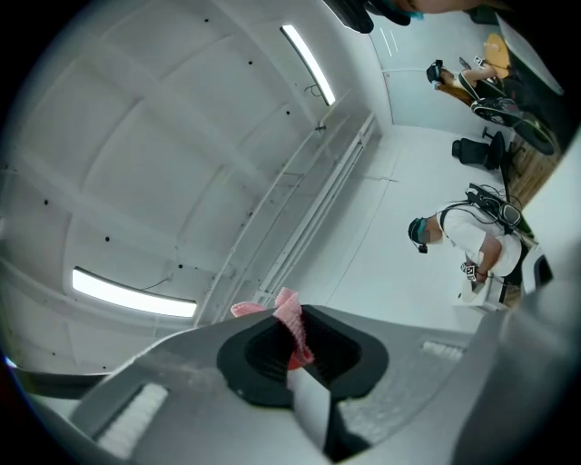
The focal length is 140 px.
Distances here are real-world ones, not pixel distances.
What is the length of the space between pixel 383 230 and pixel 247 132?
8.085 feet

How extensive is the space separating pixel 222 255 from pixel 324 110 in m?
3.405

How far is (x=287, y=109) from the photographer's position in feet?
6.371

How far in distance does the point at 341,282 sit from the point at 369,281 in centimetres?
37.4

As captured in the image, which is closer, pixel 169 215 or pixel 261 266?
pixel 169 215

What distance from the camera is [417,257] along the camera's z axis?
53.46 inches

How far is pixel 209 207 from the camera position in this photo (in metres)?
1.830

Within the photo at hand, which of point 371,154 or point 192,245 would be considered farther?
point 371,154

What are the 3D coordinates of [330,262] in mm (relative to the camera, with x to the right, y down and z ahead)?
(599, 422, 2021)

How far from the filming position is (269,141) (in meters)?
2.025

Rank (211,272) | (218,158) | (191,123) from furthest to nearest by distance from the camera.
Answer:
(211,272)
(218,158)
(191,123)

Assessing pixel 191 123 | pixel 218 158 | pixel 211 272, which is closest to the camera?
pixel 191 123

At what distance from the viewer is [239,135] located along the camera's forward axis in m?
1.693

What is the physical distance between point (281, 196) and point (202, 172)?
142.2cm

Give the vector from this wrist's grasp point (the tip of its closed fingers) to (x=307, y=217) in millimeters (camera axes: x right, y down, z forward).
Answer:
(201, -276, 1685)

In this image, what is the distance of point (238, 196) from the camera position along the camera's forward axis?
2085mm

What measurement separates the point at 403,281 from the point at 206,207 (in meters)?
2.831

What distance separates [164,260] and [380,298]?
2.978 meters

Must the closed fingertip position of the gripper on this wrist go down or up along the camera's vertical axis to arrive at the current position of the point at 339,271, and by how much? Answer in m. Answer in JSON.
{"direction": "down", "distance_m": 0.481}

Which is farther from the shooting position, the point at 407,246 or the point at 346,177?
the point at 346,177

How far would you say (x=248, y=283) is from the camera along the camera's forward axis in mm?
2495

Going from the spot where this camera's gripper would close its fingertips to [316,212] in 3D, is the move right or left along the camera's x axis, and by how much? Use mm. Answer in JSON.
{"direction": "right", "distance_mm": 333}

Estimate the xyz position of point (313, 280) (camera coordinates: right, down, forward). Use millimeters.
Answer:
(346, 718, 2068)

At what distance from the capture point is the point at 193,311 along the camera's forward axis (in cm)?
115.7

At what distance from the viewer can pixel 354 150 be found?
6.351 ft

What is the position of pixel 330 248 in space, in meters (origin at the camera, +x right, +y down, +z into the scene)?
(0.619, 0.222, 2.104)

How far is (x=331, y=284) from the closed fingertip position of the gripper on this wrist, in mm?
1984
